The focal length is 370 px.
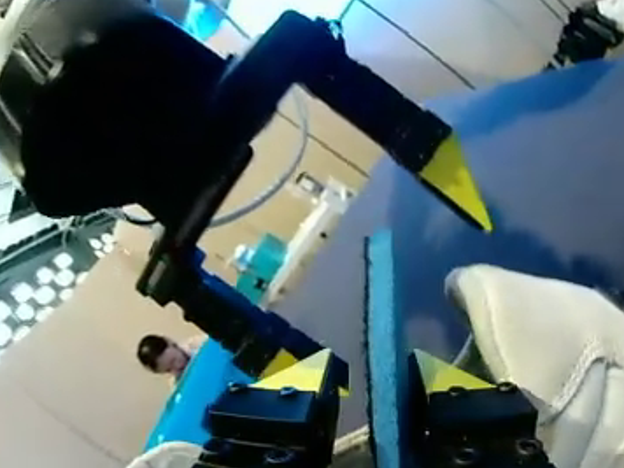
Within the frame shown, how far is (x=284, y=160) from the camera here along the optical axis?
223.0 centimetres

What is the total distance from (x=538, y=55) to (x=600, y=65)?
2062mm

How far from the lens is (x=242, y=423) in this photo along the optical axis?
81mm

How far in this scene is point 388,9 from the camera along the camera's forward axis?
1.77 meters

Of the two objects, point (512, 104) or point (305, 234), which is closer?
point (512, 104)

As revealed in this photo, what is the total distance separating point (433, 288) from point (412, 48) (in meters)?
1.91

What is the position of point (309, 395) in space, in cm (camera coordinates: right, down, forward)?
(-0.2, 4.2, 9.0)

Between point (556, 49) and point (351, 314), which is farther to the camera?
point (556, 49)

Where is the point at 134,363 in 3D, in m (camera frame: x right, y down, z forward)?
(-1.221, 0.869, 2.189)

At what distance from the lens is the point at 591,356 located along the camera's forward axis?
0.222ft

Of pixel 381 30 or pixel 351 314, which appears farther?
pixel 381 30

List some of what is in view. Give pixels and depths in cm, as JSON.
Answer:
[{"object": "shoe", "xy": [570, 377], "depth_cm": 6.7}]

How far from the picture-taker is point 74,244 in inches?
204.81

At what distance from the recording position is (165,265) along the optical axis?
15.1 cm

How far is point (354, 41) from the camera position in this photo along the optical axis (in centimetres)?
187.6

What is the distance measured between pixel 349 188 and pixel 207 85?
7.005 feet

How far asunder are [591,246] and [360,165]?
2.05 meters

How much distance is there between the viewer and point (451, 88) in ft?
6.27
